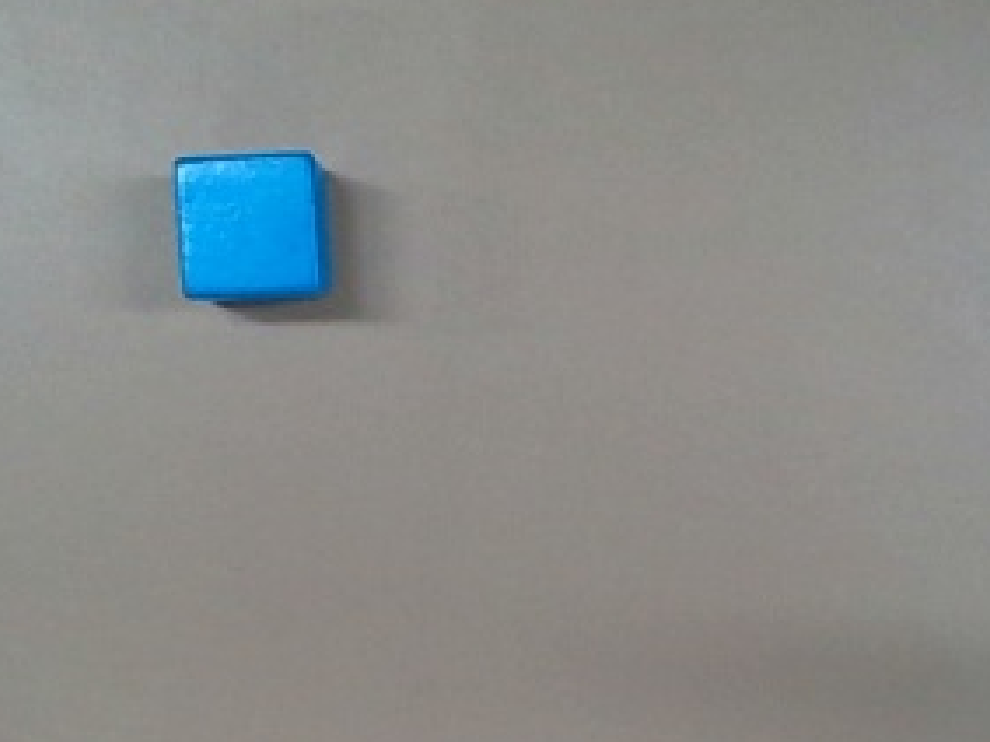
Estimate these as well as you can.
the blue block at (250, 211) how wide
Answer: It's about 2.1 inches across.
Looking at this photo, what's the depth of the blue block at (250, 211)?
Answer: Looks like 19.0 inches.
